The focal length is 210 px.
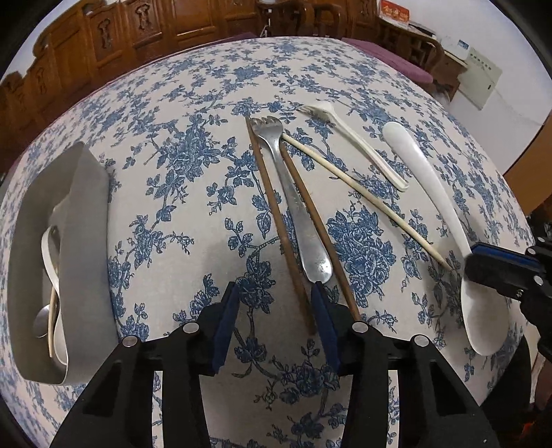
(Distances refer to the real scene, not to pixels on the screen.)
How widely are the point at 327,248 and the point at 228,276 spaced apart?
0.07 m

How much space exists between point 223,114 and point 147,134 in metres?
0.09

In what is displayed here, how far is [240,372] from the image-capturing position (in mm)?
107

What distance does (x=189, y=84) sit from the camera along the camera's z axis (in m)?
0.25

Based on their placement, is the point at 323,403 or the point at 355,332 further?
the point at 323,403

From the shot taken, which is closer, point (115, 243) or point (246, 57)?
point (115, 243)

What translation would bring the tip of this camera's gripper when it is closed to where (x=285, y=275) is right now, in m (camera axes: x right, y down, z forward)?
(0.006, -0.009, 0.004)

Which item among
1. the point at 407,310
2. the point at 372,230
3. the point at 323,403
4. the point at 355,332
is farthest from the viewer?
the point at 372,230

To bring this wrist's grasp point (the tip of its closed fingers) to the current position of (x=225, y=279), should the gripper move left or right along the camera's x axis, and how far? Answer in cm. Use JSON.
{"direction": "left", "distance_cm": 3.2}

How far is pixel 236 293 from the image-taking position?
11.7 centimetres

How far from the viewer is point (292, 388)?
0.10m

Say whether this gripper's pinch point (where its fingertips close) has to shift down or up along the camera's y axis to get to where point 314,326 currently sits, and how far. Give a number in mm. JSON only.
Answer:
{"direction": "down", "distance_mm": 22}

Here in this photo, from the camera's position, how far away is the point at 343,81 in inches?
10.14

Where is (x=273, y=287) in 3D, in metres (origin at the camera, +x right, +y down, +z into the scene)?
(-0.001, 0.033, 0.131)

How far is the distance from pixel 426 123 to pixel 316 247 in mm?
283

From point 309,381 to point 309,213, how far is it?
0.378 feet

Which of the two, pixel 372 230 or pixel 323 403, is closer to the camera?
pixel 323 403

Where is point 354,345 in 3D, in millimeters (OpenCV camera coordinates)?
(31, 44, 71)

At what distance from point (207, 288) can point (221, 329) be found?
0.168 ft

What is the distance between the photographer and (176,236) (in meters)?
0.14

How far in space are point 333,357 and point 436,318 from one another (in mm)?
111

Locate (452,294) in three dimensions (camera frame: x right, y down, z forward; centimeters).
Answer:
(14.8, 5.0, 12.6)

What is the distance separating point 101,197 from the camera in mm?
146

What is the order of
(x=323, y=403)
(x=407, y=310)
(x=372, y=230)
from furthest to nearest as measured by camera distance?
(x=372, y=230) > (x=407, y=310) > (x=323, y=403)

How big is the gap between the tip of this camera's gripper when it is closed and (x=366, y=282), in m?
0.06

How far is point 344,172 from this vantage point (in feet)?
0.56

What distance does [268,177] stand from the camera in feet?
0.54
